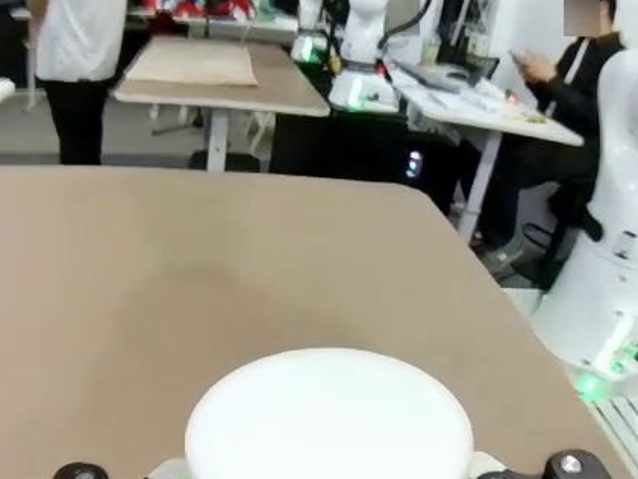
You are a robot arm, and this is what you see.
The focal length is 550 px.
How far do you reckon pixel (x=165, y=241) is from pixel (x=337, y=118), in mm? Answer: 1264 millimetres
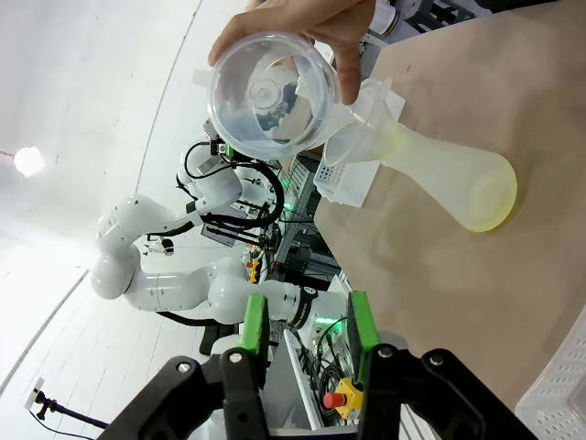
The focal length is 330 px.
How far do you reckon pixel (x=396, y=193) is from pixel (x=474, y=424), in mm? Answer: 575 millimetres
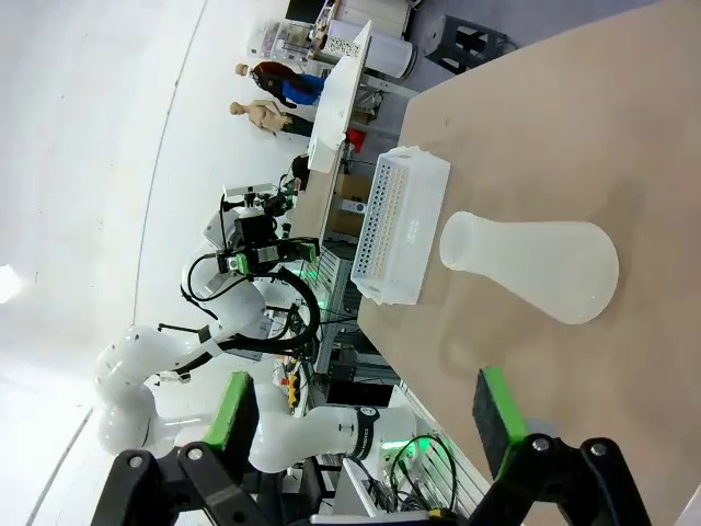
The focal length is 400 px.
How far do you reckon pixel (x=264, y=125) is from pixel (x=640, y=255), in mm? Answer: 3949 millimetres
